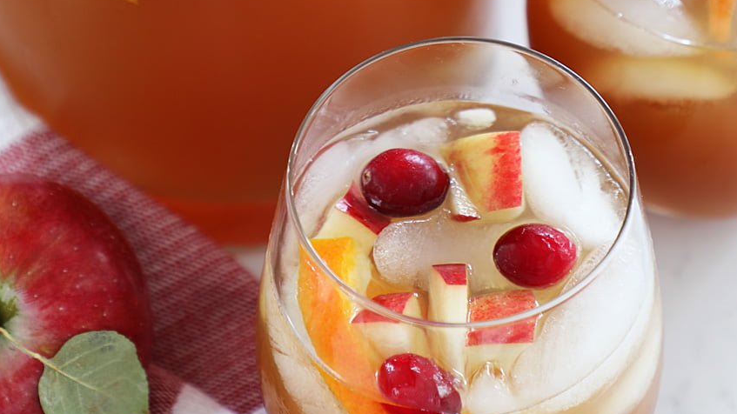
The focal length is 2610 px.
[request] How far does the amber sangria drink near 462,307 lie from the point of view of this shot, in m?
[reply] 0.573 metres
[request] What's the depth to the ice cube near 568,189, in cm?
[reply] 59.8 centimetres
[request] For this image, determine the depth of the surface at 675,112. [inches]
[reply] 24.9 inches
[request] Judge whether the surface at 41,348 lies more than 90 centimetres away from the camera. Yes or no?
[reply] no
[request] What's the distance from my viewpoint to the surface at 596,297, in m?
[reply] 0.567 metres
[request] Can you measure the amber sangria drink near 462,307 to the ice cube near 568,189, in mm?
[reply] 42 millimetres
